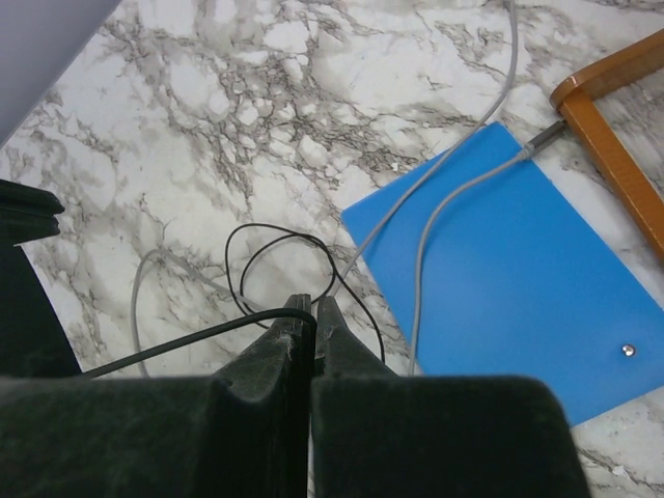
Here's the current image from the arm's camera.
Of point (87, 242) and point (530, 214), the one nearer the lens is point (530, 214).
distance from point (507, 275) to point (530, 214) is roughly 5.2 cm
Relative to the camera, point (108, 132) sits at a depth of 48.8 cm.
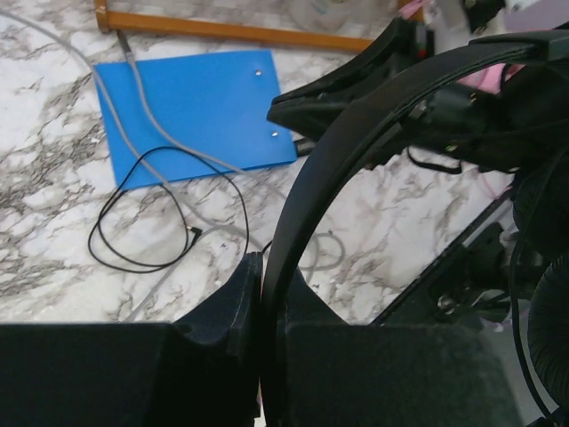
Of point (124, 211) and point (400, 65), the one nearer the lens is point (400, 65).
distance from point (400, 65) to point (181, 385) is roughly 23.1 cm
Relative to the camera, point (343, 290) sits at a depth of 49.1 cm.
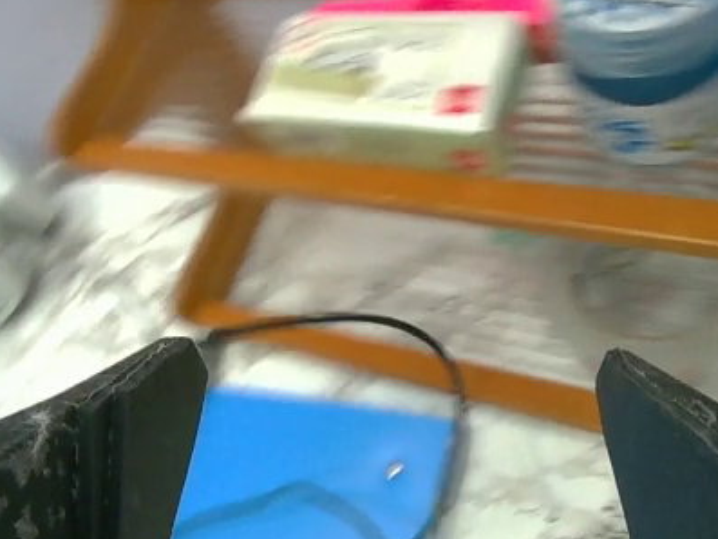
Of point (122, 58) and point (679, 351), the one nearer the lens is point (679, 351).
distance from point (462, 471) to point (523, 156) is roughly 19.8 cm
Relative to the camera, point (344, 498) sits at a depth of 39.6 cm.
